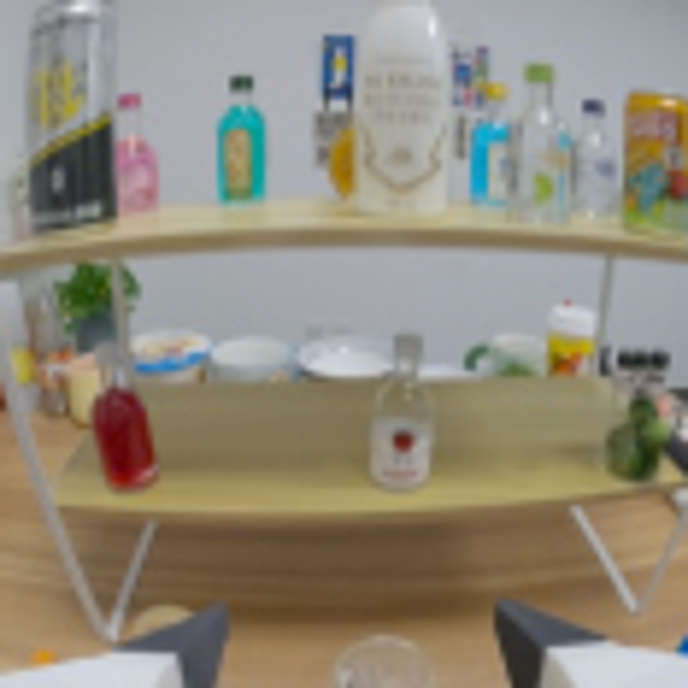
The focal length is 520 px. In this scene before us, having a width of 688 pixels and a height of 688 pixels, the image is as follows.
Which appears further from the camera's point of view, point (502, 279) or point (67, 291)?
point (502, 279)

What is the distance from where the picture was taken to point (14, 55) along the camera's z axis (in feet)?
3.823

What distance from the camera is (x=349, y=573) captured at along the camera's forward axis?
45.5 centimetres

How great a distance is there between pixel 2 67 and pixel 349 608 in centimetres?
165.8

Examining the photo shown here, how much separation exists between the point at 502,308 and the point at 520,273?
0.178 meters

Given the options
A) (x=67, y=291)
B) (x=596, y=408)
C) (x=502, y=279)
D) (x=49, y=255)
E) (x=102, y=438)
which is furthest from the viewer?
(x=502, y=279)

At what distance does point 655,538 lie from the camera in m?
0.468

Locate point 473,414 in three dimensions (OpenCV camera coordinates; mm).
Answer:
(110, 59, 424)

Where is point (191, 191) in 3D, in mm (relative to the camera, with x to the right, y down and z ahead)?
(-627, -634, 1991)

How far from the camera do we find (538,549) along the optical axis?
474 millimetres

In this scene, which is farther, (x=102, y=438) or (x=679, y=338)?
(x=679, y=338)

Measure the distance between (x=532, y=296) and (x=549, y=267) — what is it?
0.516ft

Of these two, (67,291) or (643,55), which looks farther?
(643,55)

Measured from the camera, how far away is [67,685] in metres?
0.068

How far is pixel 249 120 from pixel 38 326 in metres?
0.541

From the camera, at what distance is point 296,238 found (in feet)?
0.811

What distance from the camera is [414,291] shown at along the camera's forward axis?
2.180 meters

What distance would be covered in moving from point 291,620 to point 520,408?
274mm

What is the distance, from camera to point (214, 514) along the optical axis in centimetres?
30.4

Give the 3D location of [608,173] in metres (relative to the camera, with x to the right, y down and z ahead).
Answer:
(0.207, -0.137, 0.351)

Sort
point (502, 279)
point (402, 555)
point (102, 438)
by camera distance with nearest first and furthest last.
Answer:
point (102, 438) < point (402, 555) < point (502, 279)

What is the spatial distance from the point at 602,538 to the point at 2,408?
3.058ft

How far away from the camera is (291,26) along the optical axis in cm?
178.0
